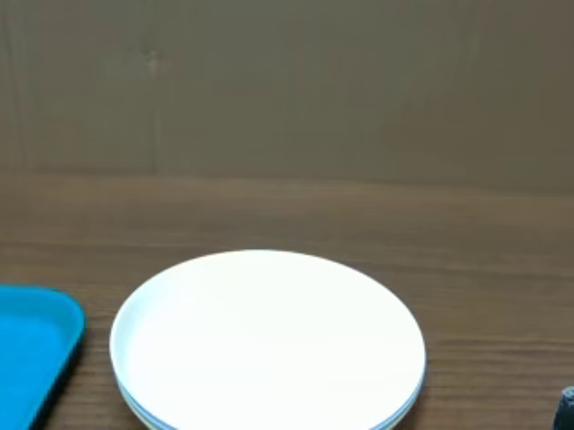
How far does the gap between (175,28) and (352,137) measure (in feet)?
0.68

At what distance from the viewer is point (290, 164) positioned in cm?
62.5

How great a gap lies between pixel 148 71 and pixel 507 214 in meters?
0.38

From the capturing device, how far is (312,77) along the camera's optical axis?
0.58m

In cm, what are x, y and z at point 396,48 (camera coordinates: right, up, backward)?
(10.4, 16.0, -56.7)

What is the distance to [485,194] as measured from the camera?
0.61 m

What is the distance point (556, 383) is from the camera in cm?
36.5

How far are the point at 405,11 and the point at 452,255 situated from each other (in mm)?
232

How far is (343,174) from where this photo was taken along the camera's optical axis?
2.052 ft

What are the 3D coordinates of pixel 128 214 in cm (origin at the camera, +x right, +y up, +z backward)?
(-14.9, 0.1, -54.9)

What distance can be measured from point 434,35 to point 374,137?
114mm

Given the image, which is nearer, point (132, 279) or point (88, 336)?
point (88, 336)

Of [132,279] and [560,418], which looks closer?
[560,418]

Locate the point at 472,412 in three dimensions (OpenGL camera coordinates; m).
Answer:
(0.105, -0.112, -0.341)

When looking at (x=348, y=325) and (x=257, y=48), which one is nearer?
(x=348, y=325)

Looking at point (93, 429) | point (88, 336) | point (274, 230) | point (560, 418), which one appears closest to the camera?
point (560, 418)

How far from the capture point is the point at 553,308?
1.428ft

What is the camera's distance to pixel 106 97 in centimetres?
60.4

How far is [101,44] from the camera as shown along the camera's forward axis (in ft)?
1.91

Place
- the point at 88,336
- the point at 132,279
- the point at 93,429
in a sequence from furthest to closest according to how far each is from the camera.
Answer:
the point at 132,279 → the point at 88,336 → the point at 93,429

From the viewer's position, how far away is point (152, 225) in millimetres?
532

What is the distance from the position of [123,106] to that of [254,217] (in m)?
0.19

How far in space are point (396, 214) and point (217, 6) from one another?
10.28 inches
